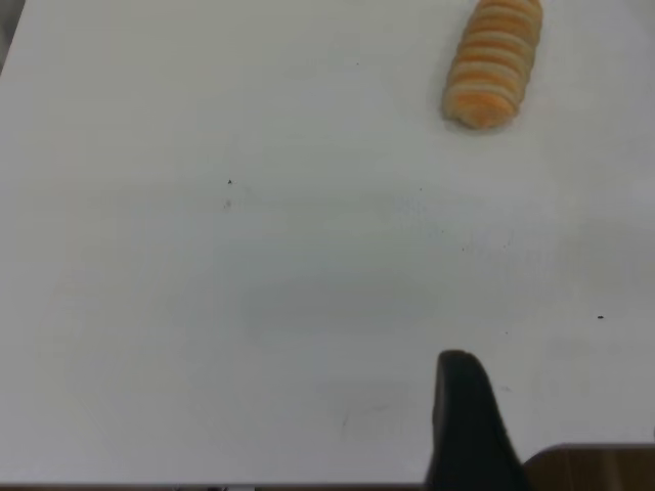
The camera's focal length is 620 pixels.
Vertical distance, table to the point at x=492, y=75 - 4 cm
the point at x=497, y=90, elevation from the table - 4 cm
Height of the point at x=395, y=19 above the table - 0 cm
